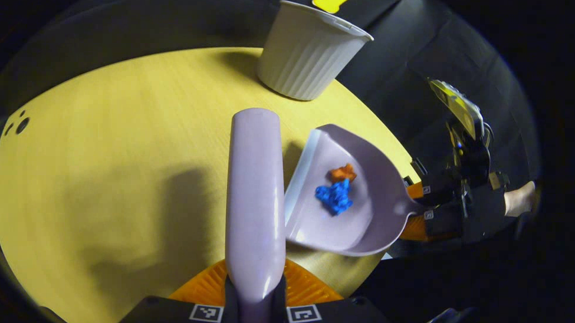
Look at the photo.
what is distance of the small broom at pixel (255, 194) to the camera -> approx. 11.3 centimetres
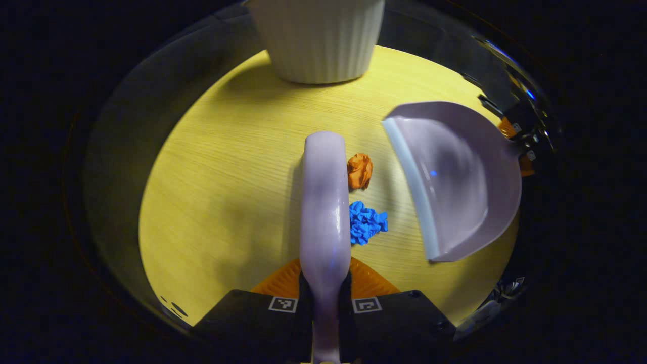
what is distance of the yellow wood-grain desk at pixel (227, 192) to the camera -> approx. 17.5 centimetres
